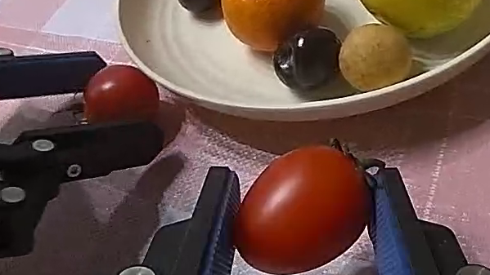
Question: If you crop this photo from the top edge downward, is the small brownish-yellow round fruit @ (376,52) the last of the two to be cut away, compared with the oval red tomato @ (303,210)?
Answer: No.

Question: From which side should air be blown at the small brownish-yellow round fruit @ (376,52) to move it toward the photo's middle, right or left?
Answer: Right.

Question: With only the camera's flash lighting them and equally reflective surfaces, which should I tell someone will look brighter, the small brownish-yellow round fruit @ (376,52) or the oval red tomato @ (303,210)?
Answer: The oval red tomato.

